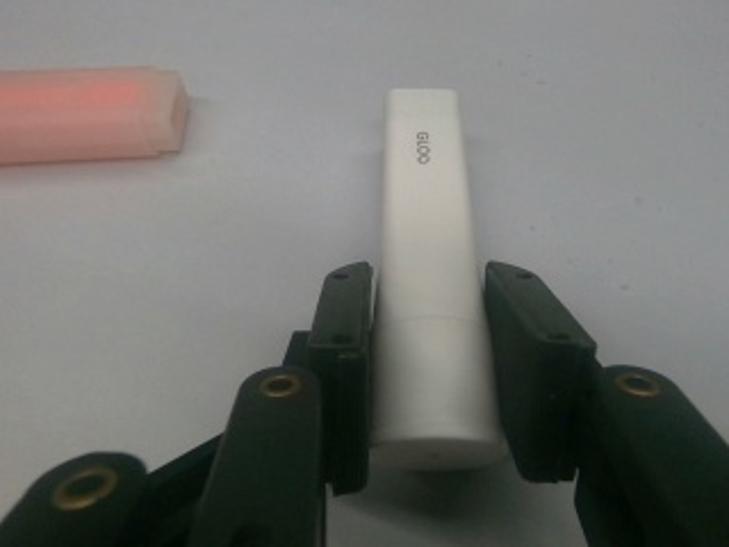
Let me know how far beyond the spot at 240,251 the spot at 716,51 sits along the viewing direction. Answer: About 0.041m.
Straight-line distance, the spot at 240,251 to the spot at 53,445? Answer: They're about 0.056m apart.
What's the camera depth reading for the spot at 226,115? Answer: That's 0.151m.
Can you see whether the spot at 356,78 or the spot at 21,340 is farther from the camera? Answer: The spot at 356,78 lies farther out.
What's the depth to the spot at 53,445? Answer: Looks like 0.099m.
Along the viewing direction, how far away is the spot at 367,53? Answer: Roughly 0.167m.
